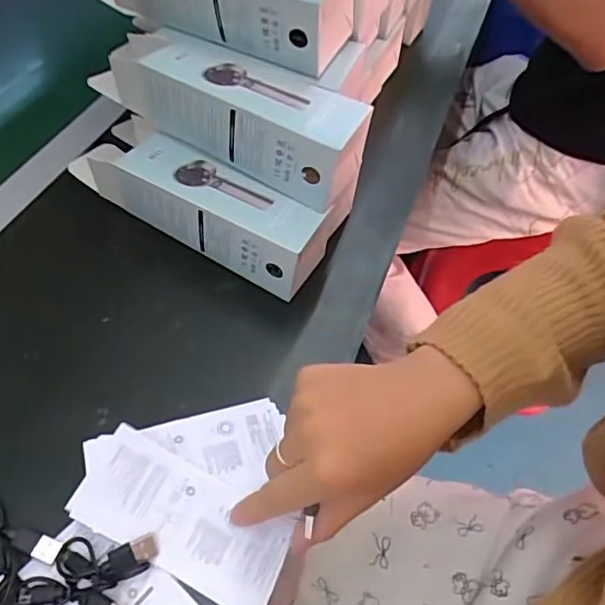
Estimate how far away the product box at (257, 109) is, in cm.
42.0
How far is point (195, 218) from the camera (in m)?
0.412
